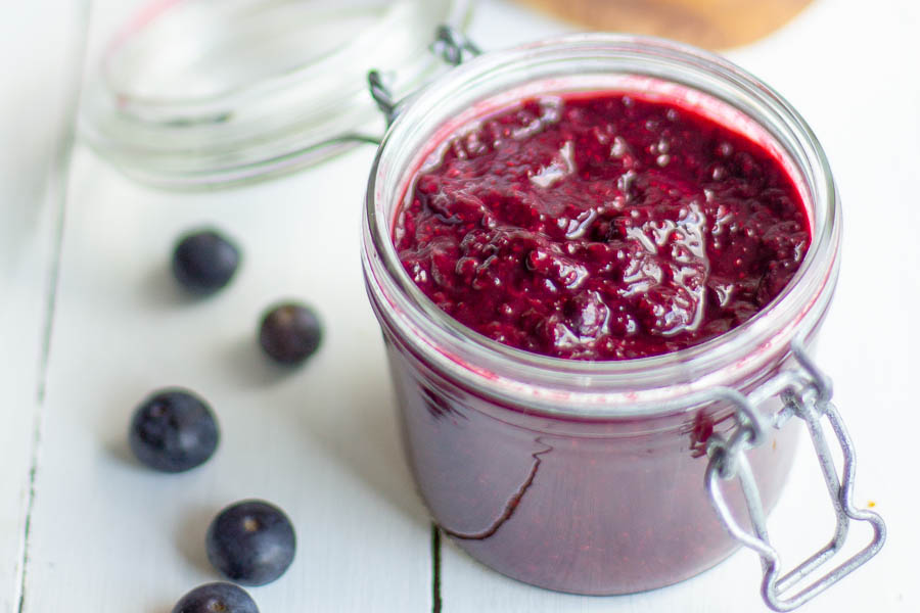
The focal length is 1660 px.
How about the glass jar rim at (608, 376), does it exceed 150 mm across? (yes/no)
no
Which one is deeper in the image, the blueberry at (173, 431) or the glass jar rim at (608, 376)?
the blueberry
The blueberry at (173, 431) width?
16 mm
